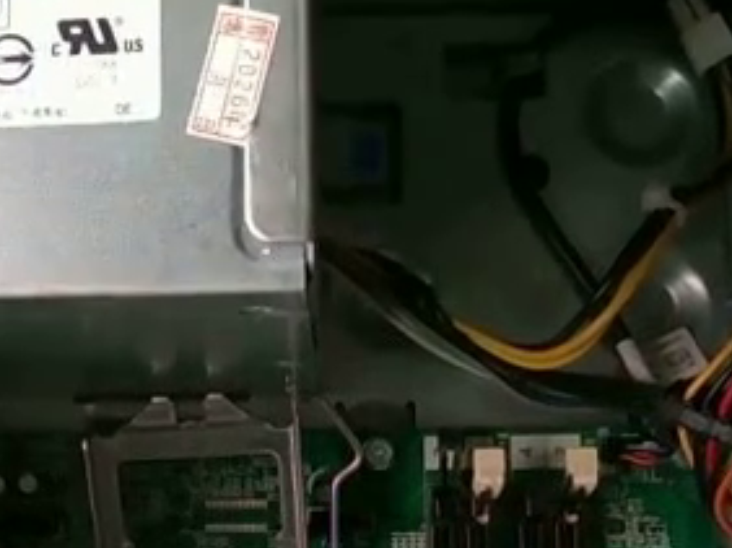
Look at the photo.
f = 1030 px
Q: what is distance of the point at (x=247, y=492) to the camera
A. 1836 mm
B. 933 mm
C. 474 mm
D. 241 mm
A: D.
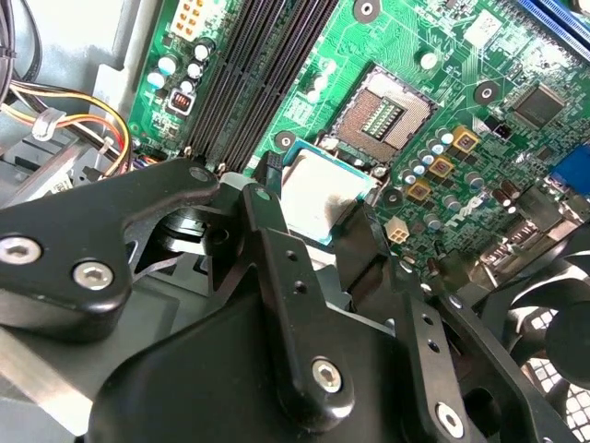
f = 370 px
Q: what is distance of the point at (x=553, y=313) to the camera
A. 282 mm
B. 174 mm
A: B.
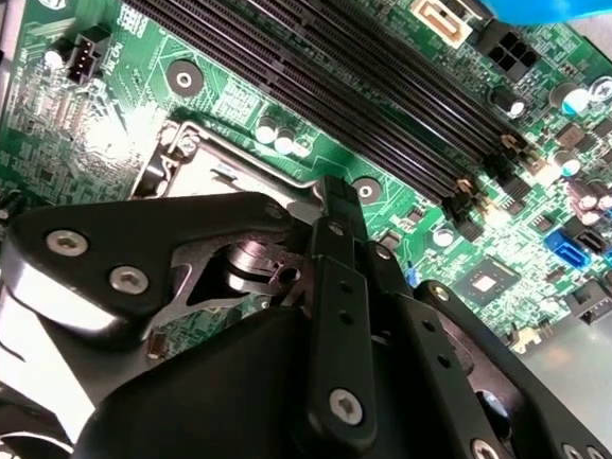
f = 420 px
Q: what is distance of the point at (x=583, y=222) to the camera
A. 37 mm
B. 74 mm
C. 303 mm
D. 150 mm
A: D.
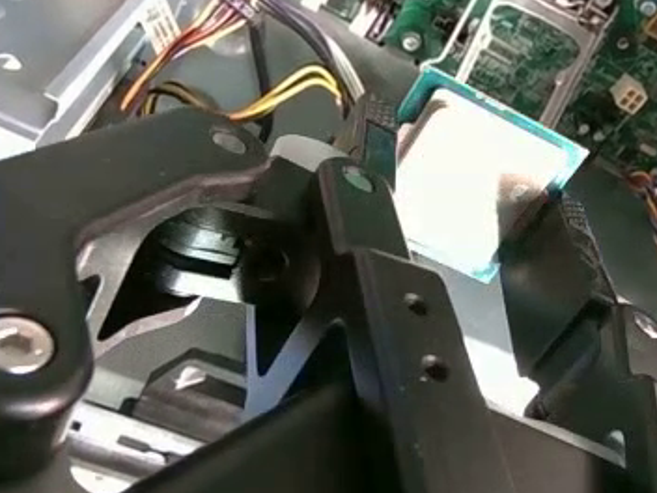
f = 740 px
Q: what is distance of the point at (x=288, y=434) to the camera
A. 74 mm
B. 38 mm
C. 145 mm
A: A.
